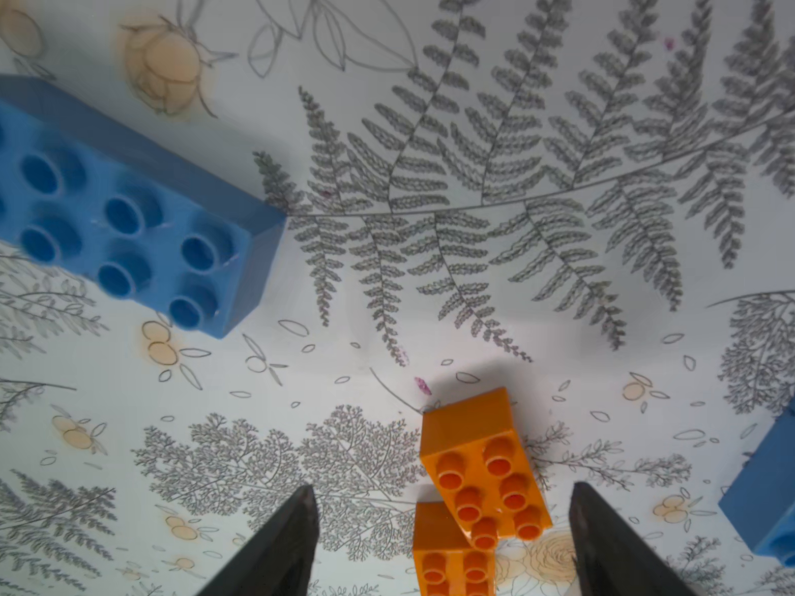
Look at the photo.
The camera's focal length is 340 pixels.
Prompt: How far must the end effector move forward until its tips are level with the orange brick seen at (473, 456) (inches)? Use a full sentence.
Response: In the pointing direction, the distance still to close between the jaws and the orange brick seen at (473, 456) is 0.6 inches.

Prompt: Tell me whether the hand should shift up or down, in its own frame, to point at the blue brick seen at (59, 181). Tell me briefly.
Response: It's up in the gripper's frame.

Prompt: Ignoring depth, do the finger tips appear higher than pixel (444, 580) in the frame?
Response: Yes.

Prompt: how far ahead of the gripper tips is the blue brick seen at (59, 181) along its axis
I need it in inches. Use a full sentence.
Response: Counting only the direction the gripper points, the blue brick seen at (59, 181) is ahead of the jaw tips by 0.4 inches.

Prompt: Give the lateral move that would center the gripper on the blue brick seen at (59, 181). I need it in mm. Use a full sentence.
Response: The TCP must translate sideways to align with the blue brick seen at (59, 181), by 78 millimetres to the left.

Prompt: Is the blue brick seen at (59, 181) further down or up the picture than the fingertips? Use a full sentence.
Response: In the picture, the blue brick seen at (59, 181) appears further up.

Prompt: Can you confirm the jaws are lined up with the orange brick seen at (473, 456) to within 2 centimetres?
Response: yes

